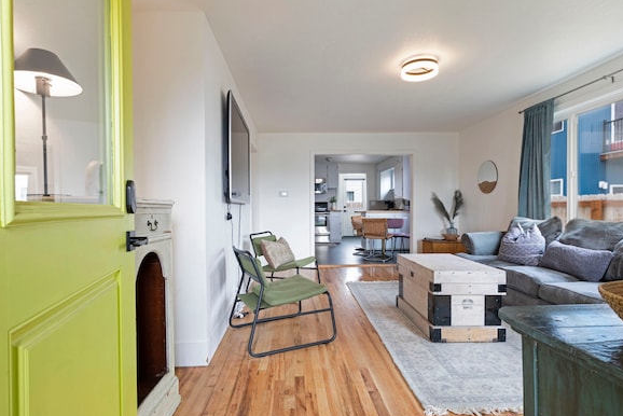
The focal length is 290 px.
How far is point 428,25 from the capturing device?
210 centimetres

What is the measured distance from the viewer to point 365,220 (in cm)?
556

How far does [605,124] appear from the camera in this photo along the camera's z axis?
291 cm

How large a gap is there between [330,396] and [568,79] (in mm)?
3830

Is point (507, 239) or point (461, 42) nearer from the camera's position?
point (461, 42)

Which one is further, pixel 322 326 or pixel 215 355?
pixel 322 326

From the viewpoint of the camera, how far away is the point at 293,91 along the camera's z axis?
3216 millimetres

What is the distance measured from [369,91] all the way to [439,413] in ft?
9.77

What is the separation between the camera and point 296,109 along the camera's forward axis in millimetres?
3822

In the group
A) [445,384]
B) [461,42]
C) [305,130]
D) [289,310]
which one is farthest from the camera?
[305,130]

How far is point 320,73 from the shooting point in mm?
2811

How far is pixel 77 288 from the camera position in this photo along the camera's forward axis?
0.59 meters

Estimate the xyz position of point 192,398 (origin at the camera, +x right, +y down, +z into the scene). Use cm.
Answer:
(-65, 103, 151)

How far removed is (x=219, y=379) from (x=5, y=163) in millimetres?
1663

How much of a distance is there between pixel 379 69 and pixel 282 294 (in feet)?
7.33

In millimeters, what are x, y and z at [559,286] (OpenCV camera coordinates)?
(1833, 579, 2188)

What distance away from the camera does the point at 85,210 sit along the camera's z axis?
63 centimetres

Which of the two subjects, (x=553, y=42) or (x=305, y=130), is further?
(x=305, y=130)

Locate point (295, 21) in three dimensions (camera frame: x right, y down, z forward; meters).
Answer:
(-0.11, -1.30, 1.99)

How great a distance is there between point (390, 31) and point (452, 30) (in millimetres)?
454

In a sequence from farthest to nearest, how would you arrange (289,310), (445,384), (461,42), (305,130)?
(305,130) → (289,310) → (461,42) → (445,384)

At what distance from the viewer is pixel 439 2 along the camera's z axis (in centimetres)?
186

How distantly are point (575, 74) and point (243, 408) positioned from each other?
4.15 metres
